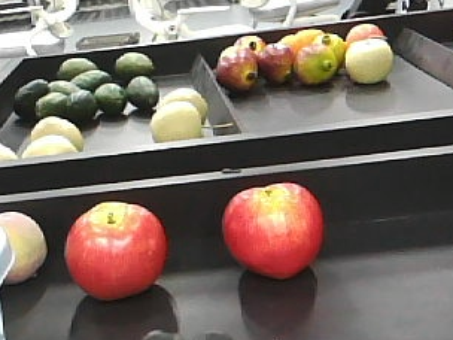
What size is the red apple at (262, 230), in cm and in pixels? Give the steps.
Actual span ≈ 9.6 cm
Endpoints: (222, 230), (322, 230)
Span in the image = 322 − 222 = 100 px
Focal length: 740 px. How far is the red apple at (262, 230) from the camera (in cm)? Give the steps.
Depth = focal length × actual span / span in the image = 740 × 9.6 / 100 = 71.0 cm
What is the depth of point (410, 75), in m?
1.369
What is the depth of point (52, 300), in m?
0.738
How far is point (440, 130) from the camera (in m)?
0.901
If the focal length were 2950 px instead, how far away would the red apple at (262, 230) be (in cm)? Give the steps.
Depth = focal length × actual span / span in the image = 2950 × 9.6 / 100 = 283.2 cm
